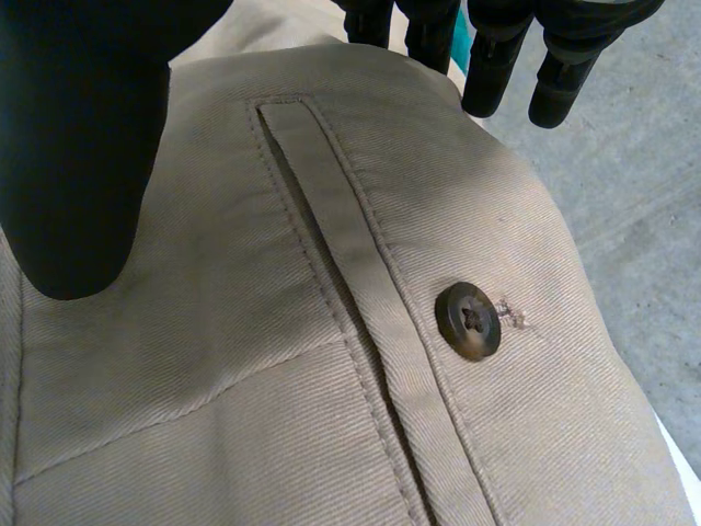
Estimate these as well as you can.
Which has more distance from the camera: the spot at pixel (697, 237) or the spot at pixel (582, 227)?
That would be the spot at pixel (582, 227).
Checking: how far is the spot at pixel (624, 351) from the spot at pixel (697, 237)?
Close to 173mm.
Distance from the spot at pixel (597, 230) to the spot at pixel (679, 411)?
Somewhere around 255mm.
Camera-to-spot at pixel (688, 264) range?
549mm from the camera.
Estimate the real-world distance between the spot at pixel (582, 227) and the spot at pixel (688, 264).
They're about 138mm apart.
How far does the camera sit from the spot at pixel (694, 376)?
Its depth is about 533mm.
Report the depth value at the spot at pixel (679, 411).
It's about 538mm away.
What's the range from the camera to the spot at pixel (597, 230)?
625mm or so.
